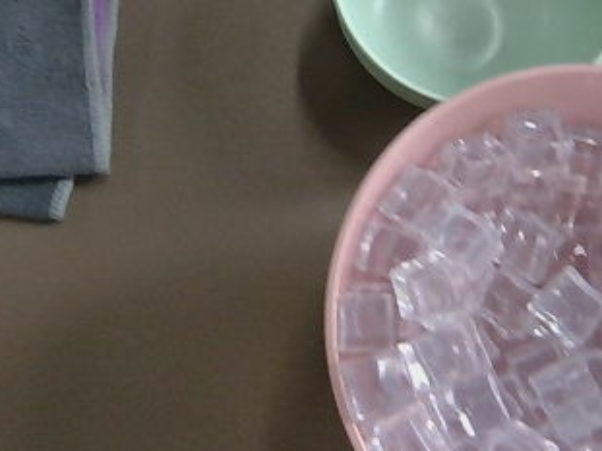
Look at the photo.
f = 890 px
Operator: Is the point at x=211, y=378 located more distant from the camera compared to the point at x=575, y=74?
Robot: Yes.
Operator: Is the point at x=428, y=200 located more distant from the camera compared to the point at x=93, y=117?
Robot: No.
Operator: How far is the point at x=177, y=316 from me, looking through this camera? Roughly is fine. Reply in plain English.
Robot: From the viewpoint of this photo, the point at x=177, y=316 is 41cm away.
Operator: Camera distance of the point at x=88, y=386? Roughly is fine. Reply in plain English.
Robot: The depth of the point at x=88, y=386 is 40cm.
Operator: I want to know how far the point at x=132, y=289 is from the camera. Roughly is fine. Reply in plain English.
Robot: The distance from the camera to the point at x=132, y=289 is 41cm.
Operator: how far the point at x=177, y=316 from the point at x=428, y=200
Roughly is fine. Reply in plain English.
Robot: The point at x=177, y=316 and the point at x=428, y=200 sit about 13cm from each other.
